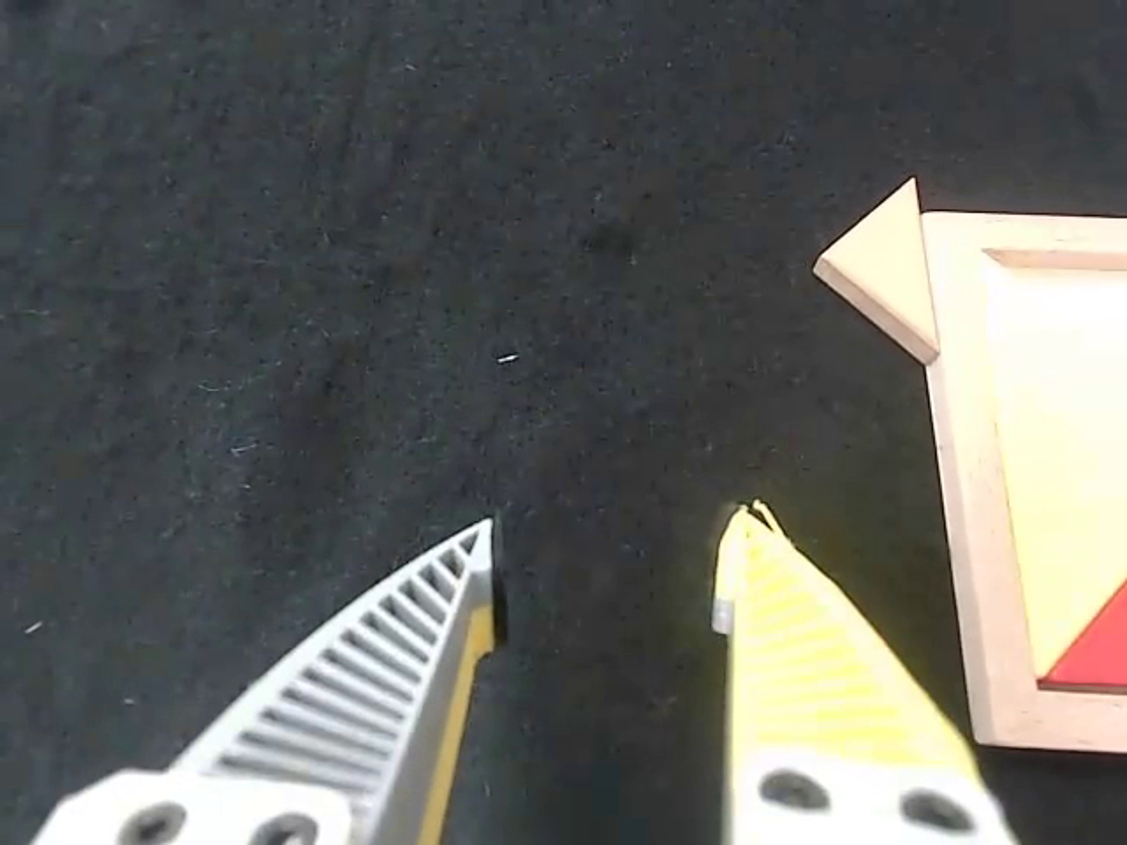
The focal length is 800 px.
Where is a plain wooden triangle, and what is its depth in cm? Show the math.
Position in the image: (886, 270)
Opposite edges: (826, 284), (927, 270)
Size in pixels = √((927 - 826)² + (284 - 270)²) = 102 px
True size ≈ 2.3 cm
Depth = focal length × true size / size in pixels = 800 × 2.3 / 102 = 18.0 cm
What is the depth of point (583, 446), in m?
0.180
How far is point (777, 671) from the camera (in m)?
0.099
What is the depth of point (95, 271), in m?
0.199
